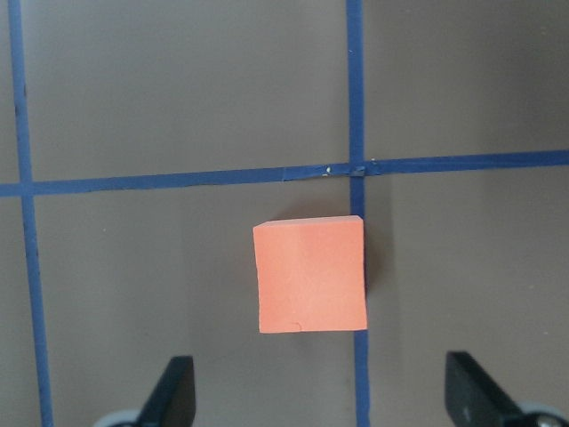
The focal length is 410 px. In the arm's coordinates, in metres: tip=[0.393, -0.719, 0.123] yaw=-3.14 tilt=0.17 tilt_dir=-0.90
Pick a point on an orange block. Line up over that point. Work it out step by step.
Orange block: at (308, 257)
Where the gripper would land: (322, 323)
Gap right in the picture ≈ -0.006 m
Gap up in the picture ≈ 0.037 m
Picture right, in the arm's axes = (cos(yaw), sin(yaw)) = (cos(-3.14), sin(-3.14)) = (-1.000, -0.002)
Picture up, in the arm's axes = (-sin(yaw), cos(yaw)) = (0.002, -1.000)
Move = gap right * picture right + gap up * picture up = -0.006 * (-1.000, -0.002) + 0.037 * (0.002, -1.000) = (0.006, -0.037) m
New position = tip + move = (0.393, -0.719) + (0.006, -0.037) = (0.399, -0.756) m
Length of the move = sqrt(0.006^2 + (-0.037)^2) = 0.037 m
Lined up already (within 0.02 m)? 0.037 >= 0.02, so no
